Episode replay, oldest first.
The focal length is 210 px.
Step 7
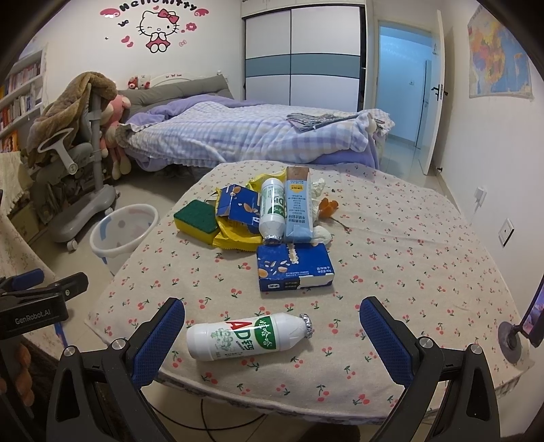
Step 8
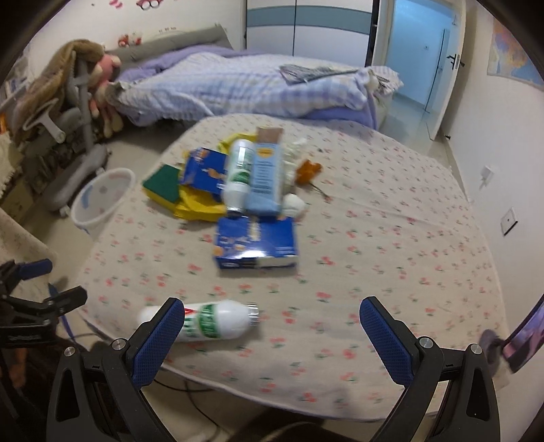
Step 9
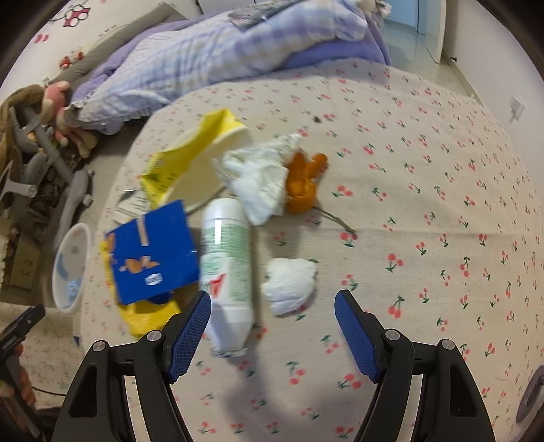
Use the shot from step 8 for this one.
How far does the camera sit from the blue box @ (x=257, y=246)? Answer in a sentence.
Measured from the camera, the blue box @ (x=257, y=246) is 22.8 centimeters away.
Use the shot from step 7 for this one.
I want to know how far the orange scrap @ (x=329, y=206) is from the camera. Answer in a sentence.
The camera sees the orange scrap @ (x=329, y=206) at a depth of 37.0 centimeters.
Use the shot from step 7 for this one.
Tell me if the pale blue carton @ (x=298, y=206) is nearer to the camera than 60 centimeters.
yes
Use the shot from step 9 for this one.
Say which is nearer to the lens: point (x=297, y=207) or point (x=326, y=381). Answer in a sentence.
Point (x=297, y=207) and point (x=326, y=381) differ in depth, and the closer of them is point (x=326, y=381).
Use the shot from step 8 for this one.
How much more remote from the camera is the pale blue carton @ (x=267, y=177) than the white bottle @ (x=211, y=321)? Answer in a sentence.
The distance from the camera to the pale blue carton @ (x=267, y=177) minus the distance to the white bottle @ (x=211, y=321) comes out to 7.8 centimeters.
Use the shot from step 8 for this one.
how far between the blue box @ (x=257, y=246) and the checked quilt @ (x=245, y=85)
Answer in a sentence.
In the real scene, the blue box @ (x=257, y=246) and the checked quilt @ (x=245, y=85) are separated by 60.5 centimeters, point to point.
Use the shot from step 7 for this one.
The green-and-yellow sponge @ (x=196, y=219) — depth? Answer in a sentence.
The green-and-yellow sponge @ (x=196, y=219) has a depth from the camera of 31.7 centimeters.
